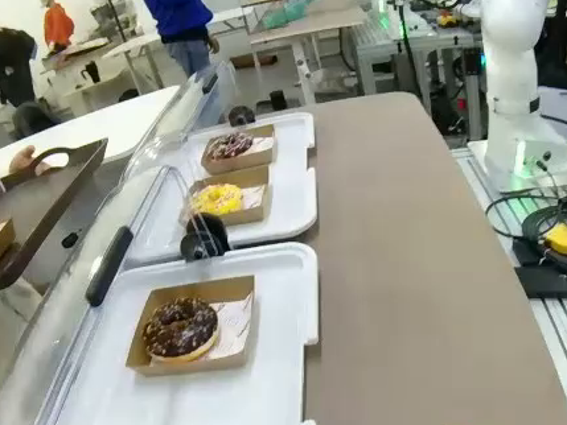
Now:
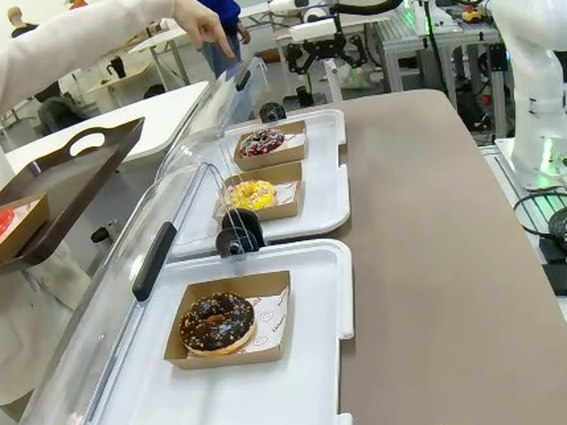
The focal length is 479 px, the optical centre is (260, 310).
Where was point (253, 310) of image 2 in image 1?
[216, 316]
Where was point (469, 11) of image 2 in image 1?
[444, 15]
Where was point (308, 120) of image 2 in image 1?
[277, 124]
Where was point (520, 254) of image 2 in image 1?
[490, 256]
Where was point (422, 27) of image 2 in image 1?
[396, 31]
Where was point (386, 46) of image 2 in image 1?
[360, 51]
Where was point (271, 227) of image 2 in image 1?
[237, 231]
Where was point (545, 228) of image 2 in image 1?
[518, 231]
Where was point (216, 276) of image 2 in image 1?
[180, 281]
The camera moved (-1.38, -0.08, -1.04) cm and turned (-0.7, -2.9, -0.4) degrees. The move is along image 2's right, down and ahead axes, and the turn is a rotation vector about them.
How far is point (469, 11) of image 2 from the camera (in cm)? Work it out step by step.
Match in image 1: (444, 15)
Lens distortion: too large to triangulate
Estimated depth: about 215.4 cm
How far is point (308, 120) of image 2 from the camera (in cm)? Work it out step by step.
Match in image 1: (277, 124)
Lens distortion: too large to triangulate
Estimated depth: about 97.0 cm
